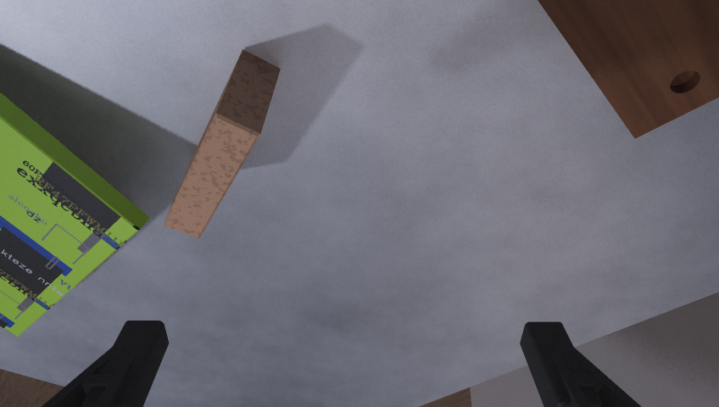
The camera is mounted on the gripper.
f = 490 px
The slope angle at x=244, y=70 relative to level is 90°.
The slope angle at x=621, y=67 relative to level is 0°.
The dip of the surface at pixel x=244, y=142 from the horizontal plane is 0°.
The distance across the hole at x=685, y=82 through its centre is 0.007 m.
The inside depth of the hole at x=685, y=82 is 0.004 m.
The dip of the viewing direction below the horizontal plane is 42°.
